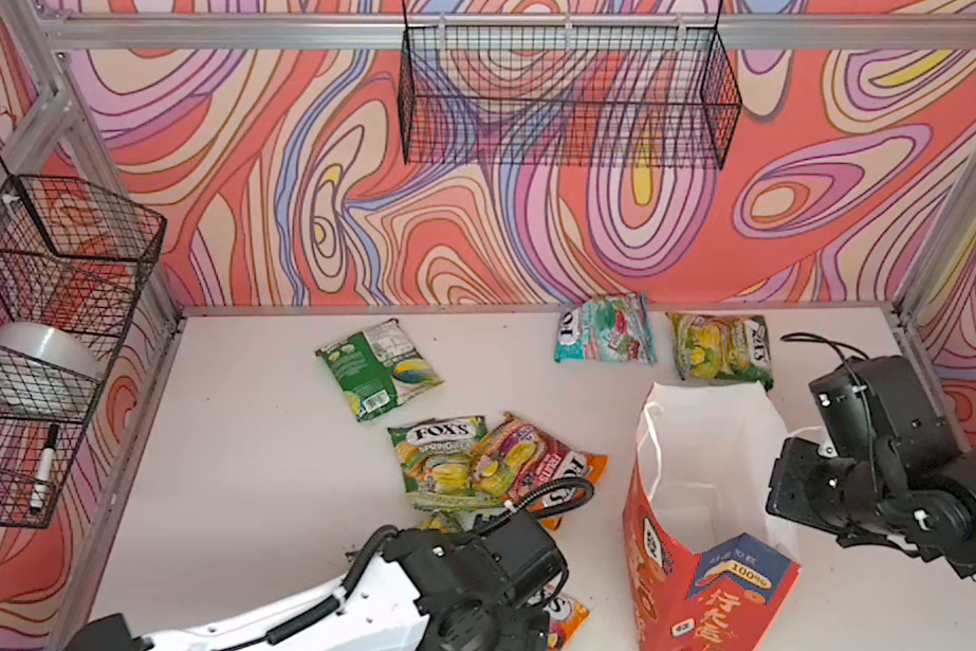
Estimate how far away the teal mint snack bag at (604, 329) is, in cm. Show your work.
Edges: (555, 329), (654, 329)
True size ~ 15.3 cm
Apparent size = 654 - 555 = 99 px
Focal length ~ 780 px
Distance from the camera = focal length * true size / apparent size = 780 * 15.3 / 99 = 120.5 cm
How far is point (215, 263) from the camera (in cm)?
120.8
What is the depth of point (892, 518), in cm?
51.5
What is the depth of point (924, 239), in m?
1.197
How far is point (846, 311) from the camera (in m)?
1.268
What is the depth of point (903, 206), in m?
1.151
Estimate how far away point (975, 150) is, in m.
1.068
